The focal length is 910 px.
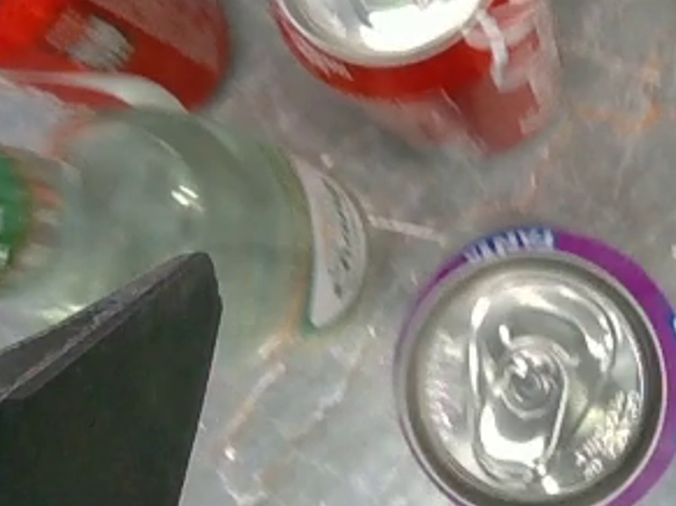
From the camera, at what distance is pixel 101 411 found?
11.3 centimetres

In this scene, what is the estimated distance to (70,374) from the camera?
0.346 feet

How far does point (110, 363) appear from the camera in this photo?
0.377ft

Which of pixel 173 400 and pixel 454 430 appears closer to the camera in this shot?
pixel 173 400

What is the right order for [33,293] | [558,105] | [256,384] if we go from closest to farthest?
[33,293] < [558,105] < [256,384]

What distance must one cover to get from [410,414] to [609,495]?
4.3cm

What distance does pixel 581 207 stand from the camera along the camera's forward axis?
0.950ft

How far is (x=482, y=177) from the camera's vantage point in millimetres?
300

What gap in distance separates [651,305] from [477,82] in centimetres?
6.6

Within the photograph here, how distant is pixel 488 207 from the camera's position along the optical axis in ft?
0.98

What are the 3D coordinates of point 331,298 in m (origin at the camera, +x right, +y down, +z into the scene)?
(-0.001, 0.012, 0.256)

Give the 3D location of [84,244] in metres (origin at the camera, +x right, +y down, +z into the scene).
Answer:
(-0.046, -0.002, 0.179)

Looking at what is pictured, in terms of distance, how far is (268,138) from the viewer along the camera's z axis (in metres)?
0.33

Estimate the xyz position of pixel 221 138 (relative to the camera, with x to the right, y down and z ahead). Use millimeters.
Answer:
(-26, -27, 217)

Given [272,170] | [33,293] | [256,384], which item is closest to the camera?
[33,293]

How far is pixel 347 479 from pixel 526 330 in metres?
0.14

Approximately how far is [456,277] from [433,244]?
0.383 ft

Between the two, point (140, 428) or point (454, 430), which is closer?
point (140, 428)

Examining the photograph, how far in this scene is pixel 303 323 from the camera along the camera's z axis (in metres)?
0.25

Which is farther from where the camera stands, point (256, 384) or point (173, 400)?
point (256, 384)

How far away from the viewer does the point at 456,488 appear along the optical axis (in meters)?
0.19

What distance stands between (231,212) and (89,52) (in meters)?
0.08

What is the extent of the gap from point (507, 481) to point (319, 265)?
0.08 meters
